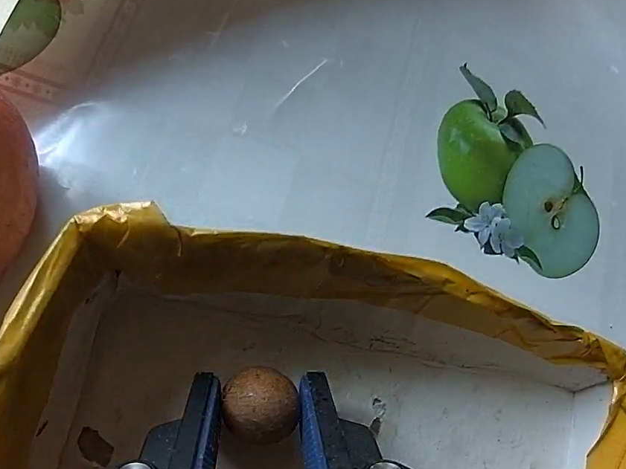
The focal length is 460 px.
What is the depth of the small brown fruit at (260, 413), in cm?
11.9
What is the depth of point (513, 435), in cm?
13.8
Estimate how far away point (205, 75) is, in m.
0.17
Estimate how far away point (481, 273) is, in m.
0.16
